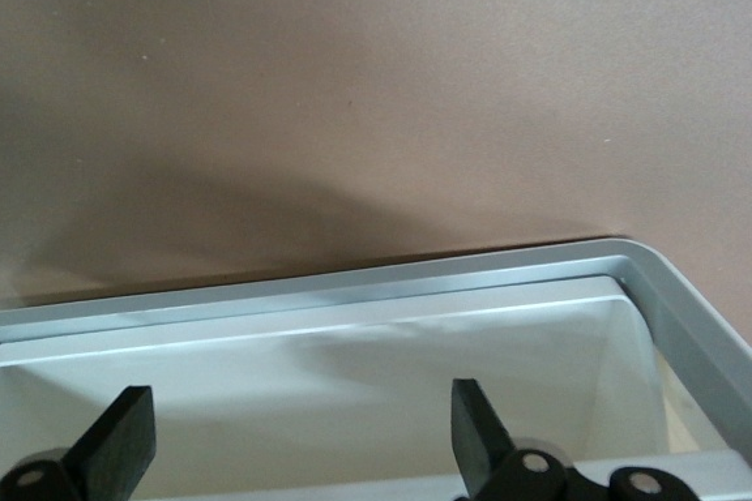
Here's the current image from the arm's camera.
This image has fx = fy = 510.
fingertips to the grey-rimmed white plastic tray drawer at (308, 308) under 2 cm?
[a] Yes
[b] No
-> [b] No
